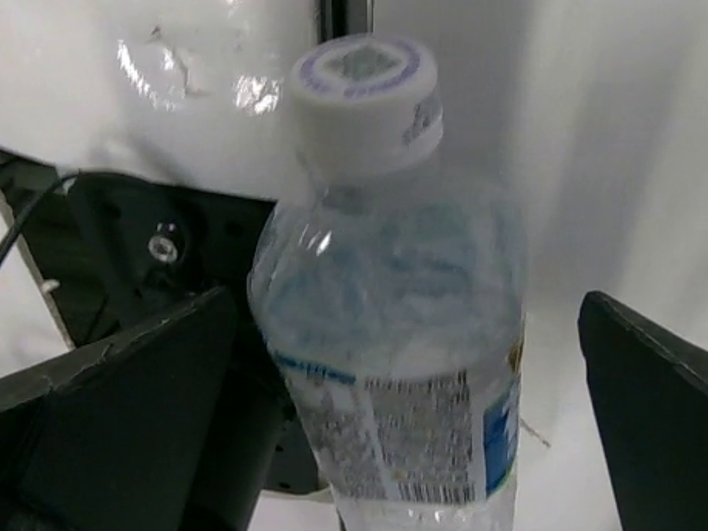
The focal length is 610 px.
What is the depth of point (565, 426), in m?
0.254
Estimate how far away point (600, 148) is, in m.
0.161
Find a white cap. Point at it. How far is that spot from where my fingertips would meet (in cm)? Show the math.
Where the fingertips would meet: pixel (403, 303), depth ≈ 14.9 cm
White cap: pixel (367, 122), depth ≈ 11.2 cm
Ahead = object depth - fingertip depth = 11.2 - 14.9 = -3.7 cm
Right of the fingertips ≈ -0.5 cm
Down from the fingertips ≈ -3.8 cm
Distance = √(ahead² + right² + down²) = √((-3.7)² + (-0.5)² + (-3.8)²) = 5.3 cm
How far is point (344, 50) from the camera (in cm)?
12.4
